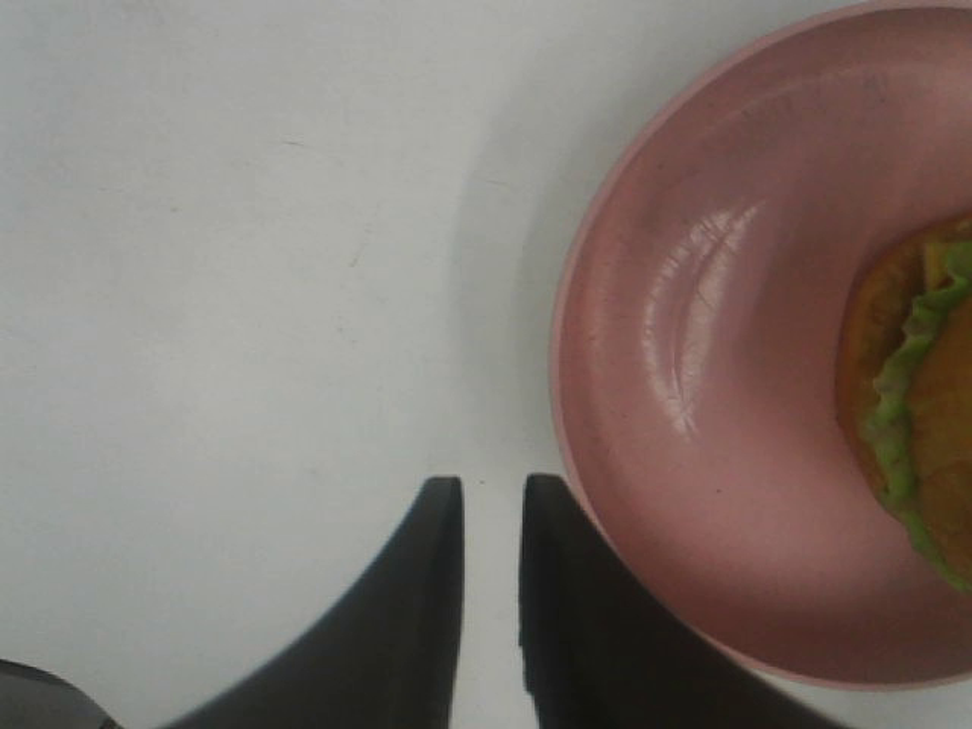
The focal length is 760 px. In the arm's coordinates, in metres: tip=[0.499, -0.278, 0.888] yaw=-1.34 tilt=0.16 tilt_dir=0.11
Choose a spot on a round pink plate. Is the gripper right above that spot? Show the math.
Round pink plate: pixel (713, 351)
Going straight down, the gripper lands at: (470, 342)
Error right in the image ≈ 0.082 m
Error up in the image ≈ -0.002 m
Image right, in the arm's axes = (cos(yaw), sin(yaw)) = (cos(-1.34), sin(-1.34)) = (0.229, -0.973)
Image up, in the arm's axes = (-sin(yaw), cos(yaw)) = (0.973, 0.229)
Move = error right * image right + error up * image up = 0.082 * (0.229, -0.973) + (-0.002) * (0.973, 0.229) = (0.017, -0.080) m
Target = tip + move = (0.499, -0.278) + (0.017, -0.080) = (0.516, -0.358) m
Length of the move = sqrt(0.017^2 + (-0.080)^2) = 0.082 m
Lined up (within 0.02 m)? 0.082 >= 0.02, so no
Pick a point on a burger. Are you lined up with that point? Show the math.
Burger: pixel (927, 394)
Going straight down, the gripper lands at: (470, 342)
Error right in the image ≈ 0.114 m
Error up in the image ≈ 0.003 m
Image right, in the arm's axes = (cos(yaw), sin(yaw)) = (cos(-1.34), sin(-1.34)) = (0.229, -0.973)
Image up, in the arm's axes = (-sin(yaw), cos(yaw)) = (0.973, 0.229)
Move = error right * image right + error up * image up = 0.114 * (0.229, -0.973) + 0.003 * (0.973, 0.229) = (0.029, -0.110) m
Target = tip + move = (0.499, -0.278) + (0.029, -0.110) = (0.528, -0.388) m
Length of the move = sqrt(0.029^2 + (-0.110)^2) = 0.114 m
Lined up (within 0.02 m)? 0.114 >= 0.02, so no
